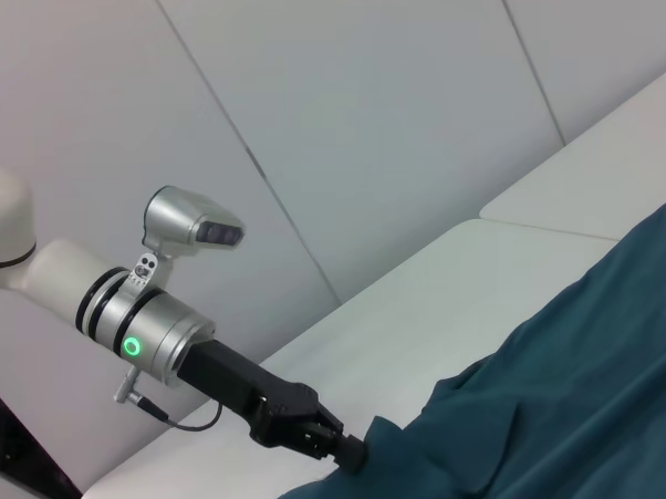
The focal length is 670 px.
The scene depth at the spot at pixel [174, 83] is 79.0 centimetres.
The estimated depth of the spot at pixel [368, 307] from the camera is 81.0 centimetres.
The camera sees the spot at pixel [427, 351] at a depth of 65.0 centimetres.
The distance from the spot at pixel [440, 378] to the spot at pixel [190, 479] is 28.0 centimetres.
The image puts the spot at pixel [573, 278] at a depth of 62.6 centimetres.
